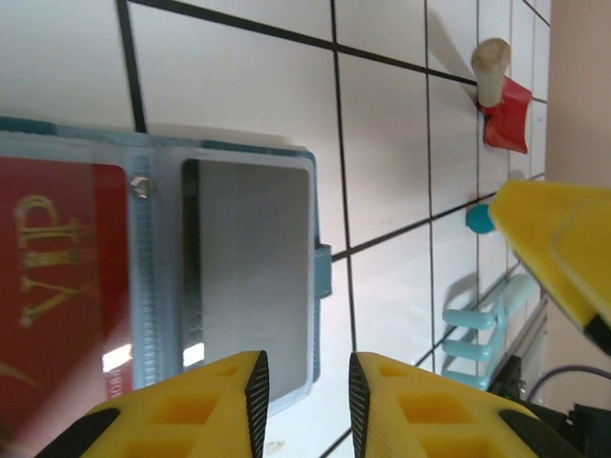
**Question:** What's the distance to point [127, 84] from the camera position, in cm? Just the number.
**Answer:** 10.9

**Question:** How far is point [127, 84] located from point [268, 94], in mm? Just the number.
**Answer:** 56

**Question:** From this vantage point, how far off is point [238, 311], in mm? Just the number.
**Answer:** 129

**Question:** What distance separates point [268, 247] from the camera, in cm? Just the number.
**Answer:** 13.6

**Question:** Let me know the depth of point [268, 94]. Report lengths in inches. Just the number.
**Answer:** 5.9

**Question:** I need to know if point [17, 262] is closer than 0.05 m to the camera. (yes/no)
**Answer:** No.

